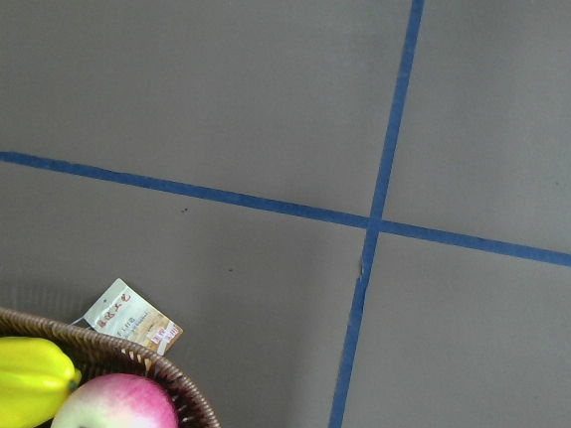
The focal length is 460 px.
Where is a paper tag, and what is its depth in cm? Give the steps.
Pixel: (122, 315)
Edges: (100, 298), (165, 350)
Size in the image = √((165 - 100)² + (350 - 298)²) = 83 px
True size ≈ 7.1 cm
Depth = focal length · true size / size in the image = 460 · 7.1 / 83 = 39.3 cm
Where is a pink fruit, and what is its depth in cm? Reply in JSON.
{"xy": [115, 427], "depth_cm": 30.0}
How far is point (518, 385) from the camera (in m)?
0.364
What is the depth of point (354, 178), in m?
0.386
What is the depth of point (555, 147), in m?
0.378
